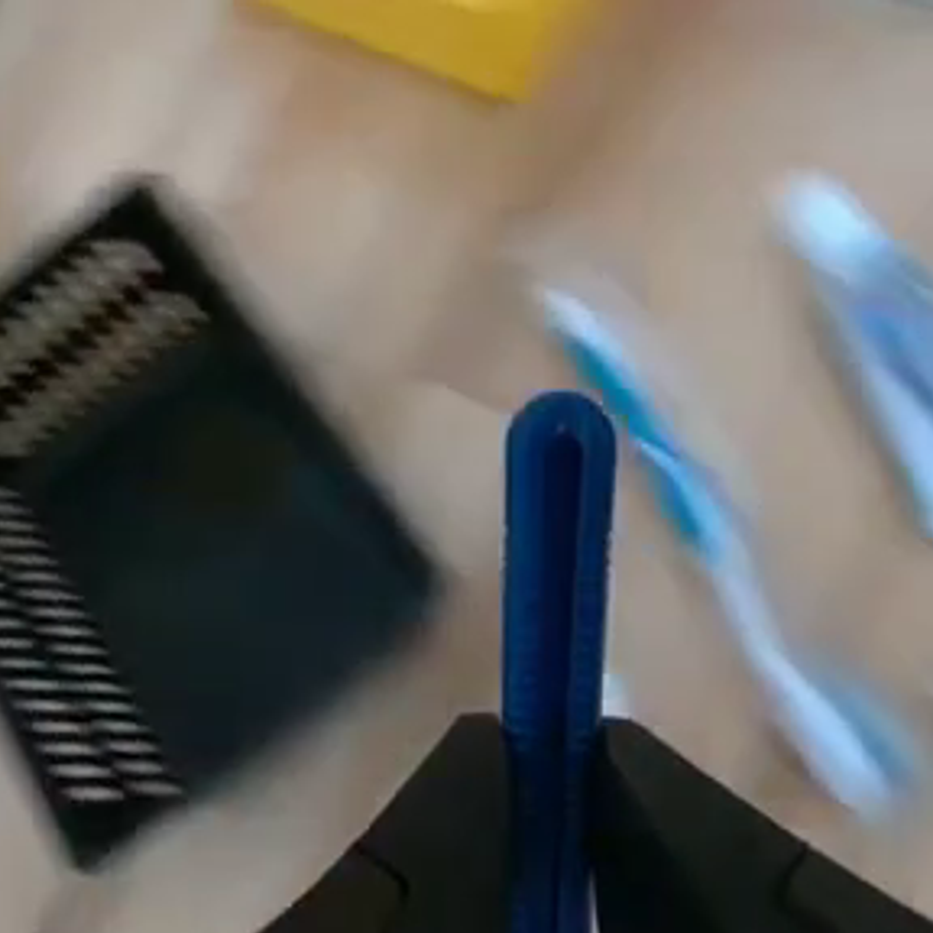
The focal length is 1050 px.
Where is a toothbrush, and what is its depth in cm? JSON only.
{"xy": [830, 724], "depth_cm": 25.3}
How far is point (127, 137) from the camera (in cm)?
35.8
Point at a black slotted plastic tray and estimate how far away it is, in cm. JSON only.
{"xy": [176, 562], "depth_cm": 31.4}
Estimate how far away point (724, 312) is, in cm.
29.1
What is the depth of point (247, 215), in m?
0.34
